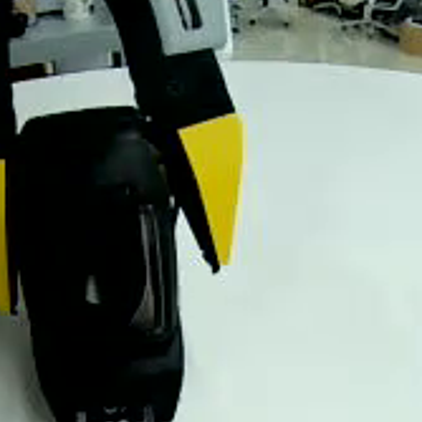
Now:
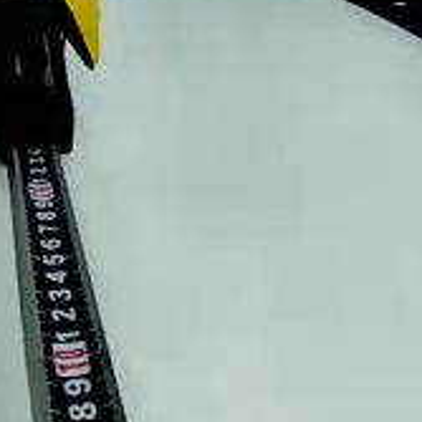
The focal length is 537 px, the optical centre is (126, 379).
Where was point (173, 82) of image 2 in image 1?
[317, 266]
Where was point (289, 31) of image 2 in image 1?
out of view
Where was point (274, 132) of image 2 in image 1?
out of view
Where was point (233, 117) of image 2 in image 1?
[411, 359]
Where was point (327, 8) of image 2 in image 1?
out of view
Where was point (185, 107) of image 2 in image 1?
[342, 329]
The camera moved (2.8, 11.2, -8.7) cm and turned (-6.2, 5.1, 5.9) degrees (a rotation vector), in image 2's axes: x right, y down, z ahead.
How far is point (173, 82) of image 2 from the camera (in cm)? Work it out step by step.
In image 1: (317, 266)
Lens distortion: too large to triangulate
Depth ~ 31.1 cm
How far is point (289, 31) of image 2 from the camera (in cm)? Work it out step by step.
In image 1: out of view, so can't triangulate
Depth ~ 38.2 cm
